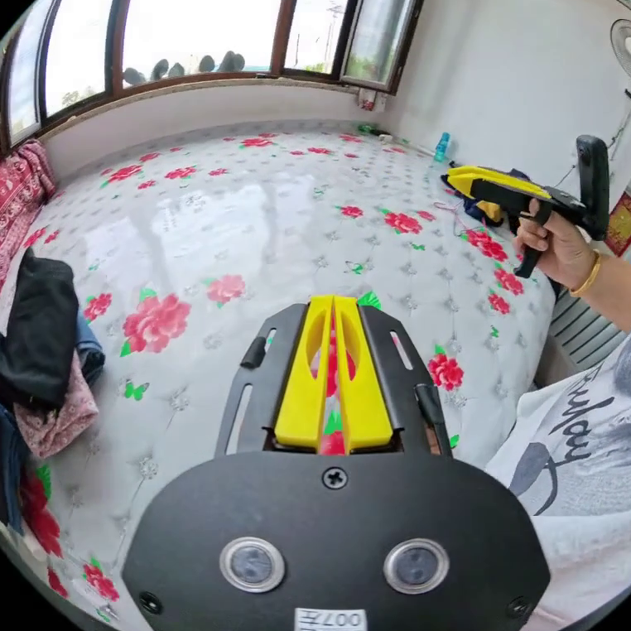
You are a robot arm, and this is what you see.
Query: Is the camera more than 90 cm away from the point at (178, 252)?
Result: No.
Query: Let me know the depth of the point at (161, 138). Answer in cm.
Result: 83.4 cm.
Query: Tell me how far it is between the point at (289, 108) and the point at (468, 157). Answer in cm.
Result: 115.7 cm.
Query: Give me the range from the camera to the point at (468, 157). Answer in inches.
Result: 41.0 in.
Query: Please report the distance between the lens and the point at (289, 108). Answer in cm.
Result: 105.6 cm.
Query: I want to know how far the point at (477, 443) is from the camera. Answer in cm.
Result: 27.0 cm.
